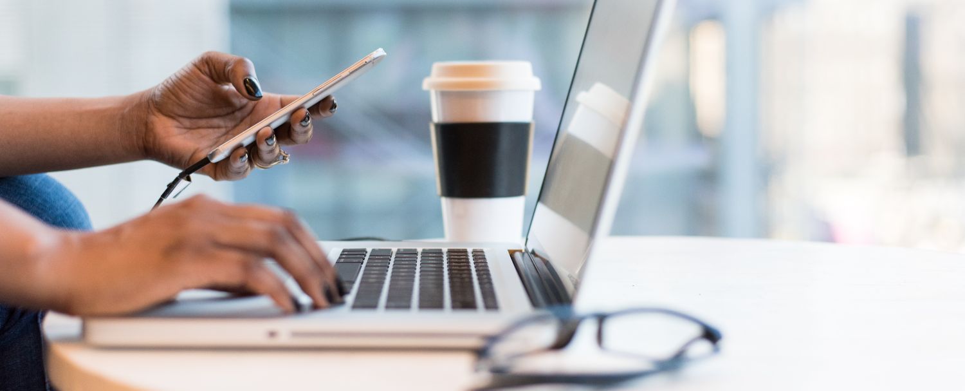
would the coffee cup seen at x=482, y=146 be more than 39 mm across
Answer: yes
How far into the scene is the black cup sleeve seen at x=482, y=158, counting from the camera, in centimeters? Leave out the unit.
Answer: 89.6
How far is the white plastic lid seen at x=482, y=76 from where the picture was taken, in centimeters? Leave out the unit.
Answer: 89.3
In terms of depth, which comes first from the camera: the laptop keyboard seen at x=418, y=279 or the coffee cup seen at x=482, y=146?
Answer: laptop keyboard
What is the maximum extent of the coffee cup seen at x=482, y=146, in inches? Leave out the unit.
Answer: 5.8
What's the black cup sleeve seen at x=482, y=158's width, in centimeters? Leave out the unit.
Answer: 7.7
